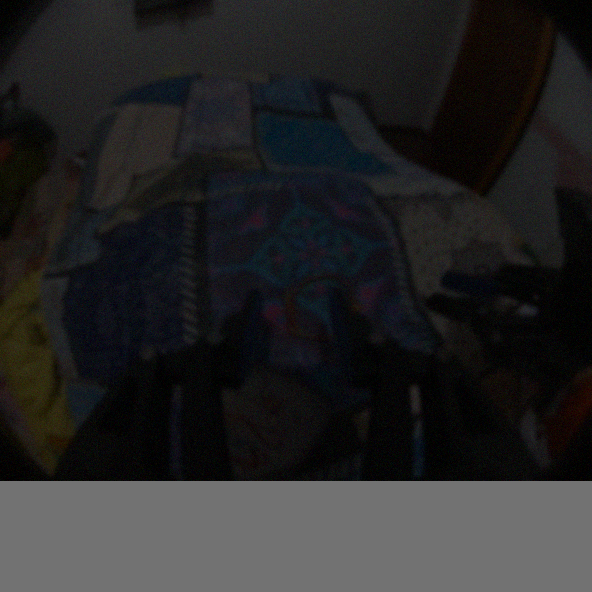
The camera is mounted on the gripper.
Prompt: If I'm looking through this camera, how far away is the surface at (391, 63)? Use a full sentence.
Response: The surface at (391, 63) lies at roughly 118.4 cm from the camera.

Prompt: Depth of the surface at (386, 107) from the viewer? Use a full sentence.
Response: The estimated depth of the surface at (386, 107) from the camera is 153.2 cm.

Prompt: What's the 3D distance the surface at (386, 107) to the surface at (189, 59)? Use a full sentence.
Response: Measured point to point, the surface at (386, 107) and the surface at (189, 59) are 148.4 cm apart.

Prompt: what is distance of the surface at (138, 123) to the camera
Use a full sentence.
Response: In this image, the depth of the surface at (138, 123) is roughly 36.0 cm.

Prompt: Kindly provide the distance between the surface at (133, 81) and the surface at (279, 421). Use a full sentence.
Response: A straight line from the surface at (133, 81) to the surface at (279, 421) would be 145.9 cm long.

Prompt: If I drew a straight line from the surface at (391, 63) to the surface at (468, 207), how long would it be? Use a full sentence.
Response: distance from the surface at (391, 63) to the surface at (468, 207) is roughly 159.2 cm

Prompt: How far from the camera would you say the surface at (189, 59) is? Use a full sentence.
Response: From the viewpoint of this photo, the surface at (189, 59) is 83.1 cm away.

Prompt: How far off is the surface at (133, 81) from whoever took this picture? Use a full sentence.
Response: The surface at (133, 81) sits 76.2 cm from the camera.

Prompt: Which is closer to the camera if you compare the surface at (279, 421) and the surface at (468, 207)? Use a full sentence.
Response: Of the surface at (279, 421) and the surface at (468, 207), the lower depth value goes to the surface at (279, 421).

